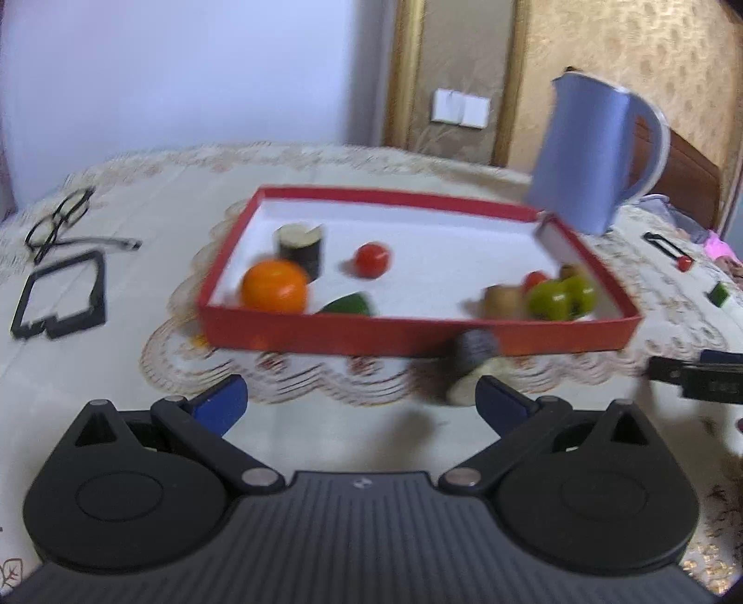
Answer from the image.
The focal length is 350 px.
**Need depth of the red cherry tomato located at (372,256) from the camera. Give it in mm. Format: JSON**
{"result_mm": 247}

**Could you tell me the width of the red cherry tomato located at (372,256) (mm)? Format: JSON**
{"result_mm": 26}

**What's the distance between the red-edged tray located at (452,246) and the orange fruit located at (274,286) (mm)? Format: JSON**
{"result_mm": 187}

**How far away does the orange fruit sit from the point where this was shot (mm)? Format: JSON**
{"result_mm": 189}

